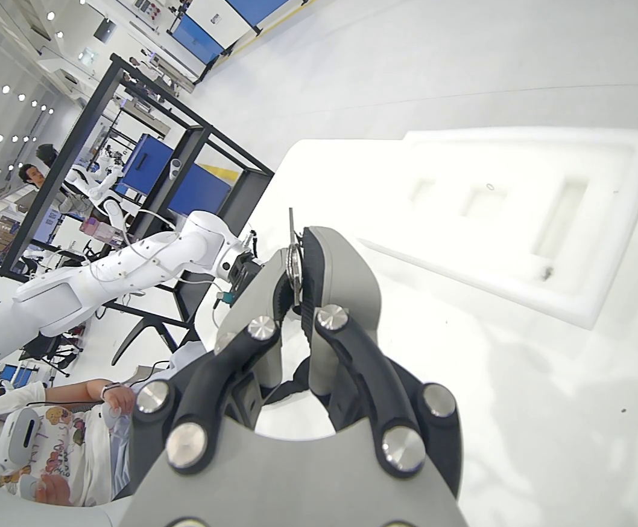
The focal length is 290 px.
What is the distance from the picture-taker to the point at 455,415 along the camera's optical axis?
70 mm

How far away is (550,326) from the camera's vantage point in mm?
305

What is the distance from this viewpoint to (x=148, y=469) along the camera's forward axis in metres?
0.059

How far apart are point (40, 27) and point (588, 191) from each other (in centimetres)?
697.2

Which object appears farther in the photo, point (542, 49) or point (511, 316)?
point (542, 49)

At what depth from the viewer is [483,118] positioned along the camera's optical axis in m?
1.104

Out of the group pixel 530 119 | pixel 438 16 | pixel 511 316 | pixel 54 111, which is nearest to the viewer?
pixel 511 316

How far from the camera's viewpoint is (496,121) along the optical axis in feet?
3.483

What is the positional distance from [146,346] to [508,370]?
2684 mm

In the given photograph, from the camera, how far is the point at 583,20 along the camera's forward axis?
961 mm

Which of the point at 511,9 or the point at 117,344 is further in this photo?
the point at 117,344

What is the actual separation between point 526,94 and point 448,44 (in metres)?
0.594

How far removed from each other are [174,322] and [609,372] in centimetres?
124.6

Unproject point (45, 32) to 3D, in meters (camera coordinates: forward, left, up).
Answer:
(3.863, 4.414, 3.700)

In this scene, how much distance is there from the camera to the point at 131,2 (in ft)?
11.154

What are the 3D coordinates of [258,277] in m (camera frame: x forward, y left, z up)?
(0.109, 0.023, -0.005)

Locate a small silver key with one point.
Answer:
(294, 247)

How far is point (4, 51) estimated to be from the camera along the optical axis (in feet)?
11.550
